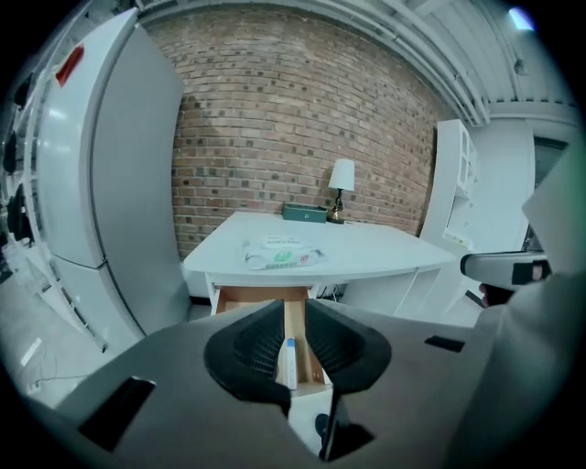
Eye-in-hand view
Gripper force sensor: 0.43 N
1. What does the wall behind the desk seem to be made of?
It seems to be made of brick.
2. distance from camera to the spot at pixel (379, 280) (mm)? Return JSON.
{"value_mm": 757}
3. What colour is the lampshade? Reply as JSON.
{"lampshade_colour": "white"}
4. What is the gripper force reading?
0.43 N
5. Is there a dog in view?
No, there is no dog in view.
